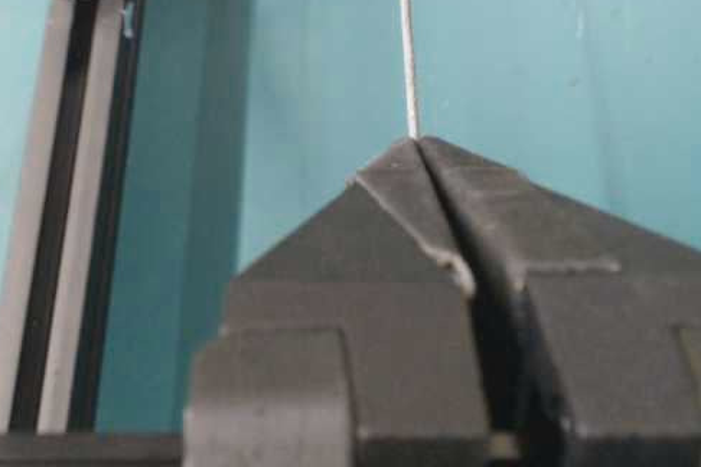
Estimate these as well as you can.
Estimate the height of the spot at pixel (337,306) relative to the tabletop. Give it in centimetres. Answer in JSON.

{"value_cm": 16.9}

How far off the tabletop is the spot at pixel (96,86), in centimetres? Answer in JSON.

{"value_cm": 3.7}

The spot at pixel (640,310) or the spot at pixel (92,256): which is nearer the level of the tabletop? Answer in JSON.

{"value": "spot at pixel (92,256)"}

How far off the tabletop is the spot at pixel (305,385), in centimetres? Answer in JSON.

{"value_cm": 17.6}

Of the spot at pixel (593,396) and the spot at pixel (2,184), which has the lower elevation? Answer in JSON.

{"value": "spot at pixel (2,184)"}

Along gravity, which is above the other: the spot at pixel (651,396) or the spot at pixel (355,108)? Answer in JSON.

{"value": "spot at pixel (651,396)"}

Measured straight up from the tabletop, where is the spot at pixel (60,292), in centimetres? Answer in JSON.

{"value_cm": 3.6}

